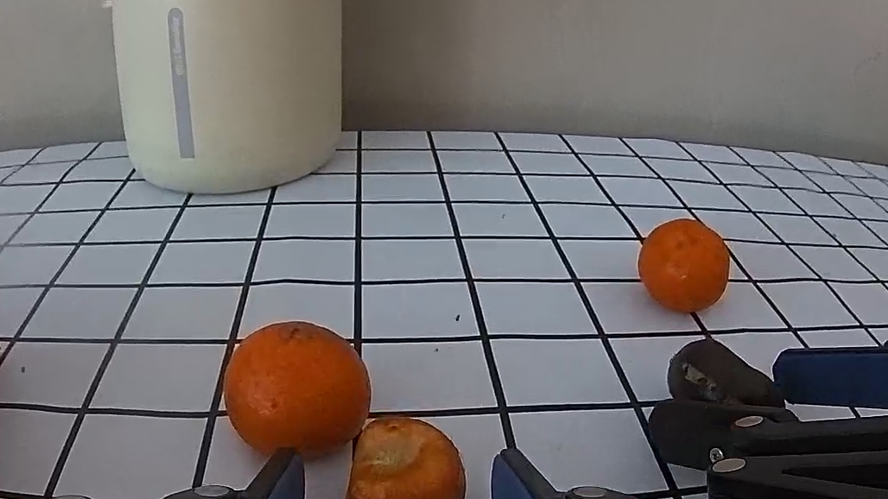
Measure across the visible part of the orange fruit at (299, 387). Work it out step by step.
Actual size ≈ 4.2 cm
Opposite edges: (224, 386), (370, 389)
Size in the image = √((370 - 224)² + (389 - 386)²) = 146 px
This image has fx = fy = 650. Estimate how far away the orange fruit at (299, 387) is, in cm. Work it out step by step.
Depth = focal length · actual size / size in the image = 650 · 4.2 / 146 = 18.7 cm
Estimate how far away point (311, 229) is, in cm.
31.3
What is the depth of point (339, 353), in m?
0.182
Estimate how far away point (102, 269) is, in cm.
27.8
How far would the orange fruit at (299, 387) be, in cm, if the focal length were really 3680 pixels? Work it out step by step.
Depth = focal length · actual size / size in the image = 3680 · 4.2 / 146 = 105.9 cm
